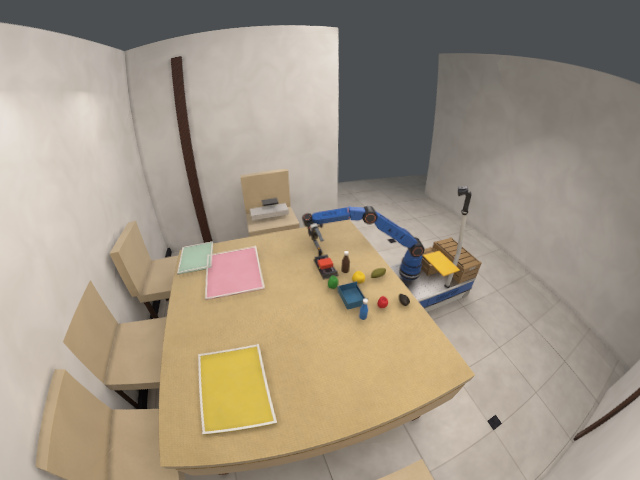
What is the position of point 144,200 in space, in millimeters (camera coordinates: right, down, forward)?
(-2057, -463, 2573)

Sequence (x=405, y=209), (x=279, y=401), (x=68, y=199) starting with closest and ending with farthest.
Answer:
(x=279, y=401)
(x=68, y=199)
(x=405, y=209)

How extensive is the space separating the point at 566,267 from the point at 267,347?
338.1cm

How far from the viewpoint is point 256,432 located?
0.88 metres

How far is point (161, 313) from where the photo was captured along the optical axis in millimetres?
2334

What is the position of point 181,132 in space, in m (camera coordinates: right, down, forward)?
(-1.555, -1.207, 2.489)

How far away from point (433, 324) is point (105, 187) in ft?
8.72

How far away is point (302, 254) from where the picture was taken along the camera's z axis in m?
1.96

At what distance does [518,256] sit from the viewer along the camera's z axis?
114.78 inches

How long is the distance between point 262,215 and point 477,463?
3019 millimetres

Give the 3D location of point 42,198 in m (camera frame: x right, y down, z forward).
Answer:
(-1.566, -0.234, 0.865)

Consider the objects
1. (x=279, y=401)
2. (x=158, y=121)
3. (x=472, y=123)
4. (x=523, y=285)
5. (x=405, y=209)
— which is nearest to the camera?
(x=279, y=401)

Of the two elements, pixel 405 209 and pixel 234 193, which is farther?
pixel 405 209

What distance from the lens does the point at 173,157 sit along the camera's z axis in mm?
2643

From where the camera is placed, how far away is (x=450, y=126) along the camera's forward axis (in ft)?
12.12

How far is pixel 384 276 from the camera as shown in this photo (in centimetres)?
173.6

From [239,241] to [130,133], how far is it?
6.071ft

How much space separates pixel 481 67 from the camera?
2.68m

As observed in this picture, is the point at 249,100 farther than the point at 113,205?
Yes

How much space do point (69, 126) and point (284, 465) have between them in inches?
106.41

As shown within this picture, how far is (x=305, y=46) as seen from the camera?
243.1cm

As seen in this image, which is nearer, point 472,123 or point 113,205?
point 113,205

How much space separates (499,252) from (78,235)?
4618 millimetres
